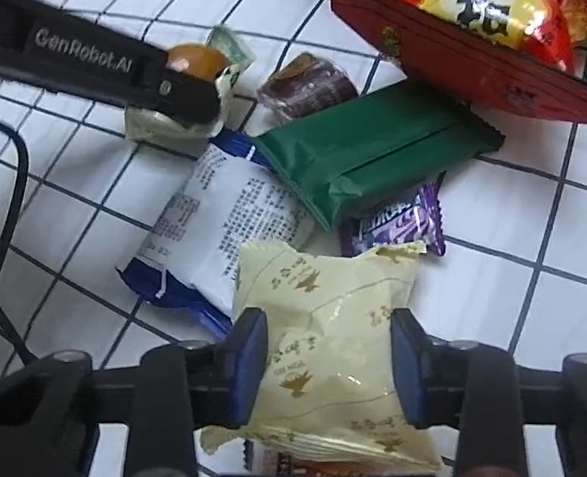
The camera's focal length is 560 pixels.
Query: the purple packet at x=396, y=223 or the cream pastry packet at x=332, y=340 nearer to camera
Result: the cream pastry packet
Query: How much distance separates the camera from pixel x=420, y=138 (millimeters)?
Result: ~210 mm
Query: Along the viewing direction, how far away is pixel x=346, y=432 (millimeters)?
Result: ~134 mm
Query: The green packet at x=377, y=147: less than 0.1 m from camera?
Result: no
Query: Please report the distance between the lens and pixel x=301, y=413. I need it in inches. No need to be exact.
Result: ~5 in
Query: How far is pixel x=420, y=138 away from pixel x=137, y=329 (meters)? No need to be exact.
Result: ~0.14 m
